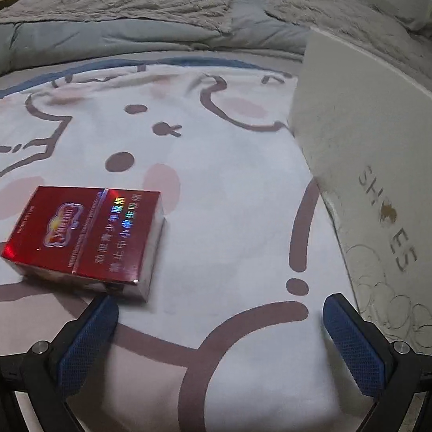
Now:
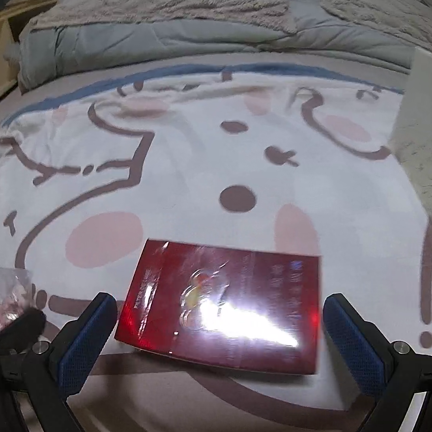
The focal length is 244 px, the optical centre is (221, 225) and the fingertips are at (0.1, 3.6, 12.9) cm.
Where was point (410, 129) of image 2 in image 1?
[302, 102]
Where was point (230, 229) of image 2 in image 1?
[107, 184]
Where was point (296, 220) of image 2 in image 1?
[164, 175]
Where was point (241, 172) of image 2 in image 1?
[129, 143]
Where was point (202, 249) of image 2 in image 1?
[70, 190]
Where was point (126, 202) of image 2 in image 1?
[38, 169]
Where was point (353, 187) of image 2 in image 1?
[230, 152]
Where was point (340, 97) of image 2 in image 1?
[244, 82]
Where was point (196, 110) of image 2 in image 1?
[108, 96]
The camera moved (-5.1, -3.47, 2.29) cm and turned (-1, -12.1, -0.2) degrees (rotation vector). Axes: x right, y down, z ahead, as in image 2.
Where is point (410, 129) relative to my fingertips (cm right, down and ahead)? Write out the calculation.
In image 1: (302, 102)
Lens distortion: too large to triangulate
Estimated depth ≈ 15.8 cm
Right of the camera ≈ 17.0 cm
Down from the camera ≈ -8.6 cm
Offset = (right, down, depth) − fingertips = (17.0, -8.6, 15.8) − (0.1, 3.6, 12.9) = (16.9, -12.2, 2.9) cm
Would the fingertips close on that exact spot? no
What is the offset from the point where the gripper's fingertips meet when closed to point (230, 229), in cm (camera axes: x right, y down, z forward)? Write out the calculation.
In image 1: (107, 184)
Lens distortion: too large to triangulate
Estimated depth ≈ 14.7 cm
Right of the camera = (x − centre x) × depth / focal length = (230 − 221) × 14.7 / 244 = 0.5 cm
Down from the camera = (y − centre y) × depth / focal length = (229 − 225) × 14.7 / 244 = 0.2 cm
Offset = (right, down, depth) − fingertips = (0.5, 0.2, 14.7) − (0.1, 3.6, 12.9) = (0.4, -3.4, 1.8) cm
Would the fingertips close on that exact spot? no
